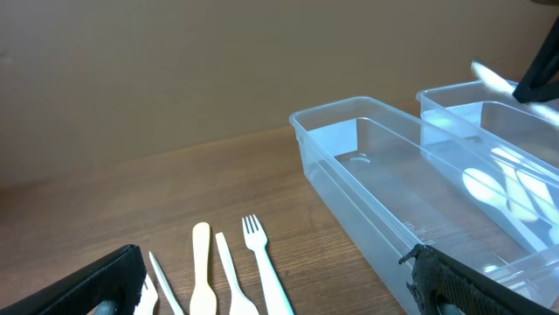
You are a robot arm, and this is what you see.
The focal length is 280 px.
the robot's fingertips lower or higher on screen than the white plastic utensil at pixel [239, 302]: higher
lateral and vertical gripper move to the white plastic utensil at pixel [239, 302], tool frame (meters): 0.039 to the left, 0.177 down
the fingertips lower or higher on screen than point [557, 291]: higher
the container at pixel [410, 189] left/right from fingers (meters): 0.178 to the right
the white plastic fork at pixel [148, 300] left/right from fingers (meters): 0.136 to the left
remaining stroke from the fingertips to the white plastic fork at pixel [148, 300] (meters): 0.127
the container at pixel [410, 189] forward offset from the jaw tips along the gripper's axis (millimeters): 256
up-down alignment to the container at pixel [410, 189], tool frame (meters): 0.135 down
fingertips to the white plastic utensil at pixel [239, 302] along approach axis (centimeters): 11.6
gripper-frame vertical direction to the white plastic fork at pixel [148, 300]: down
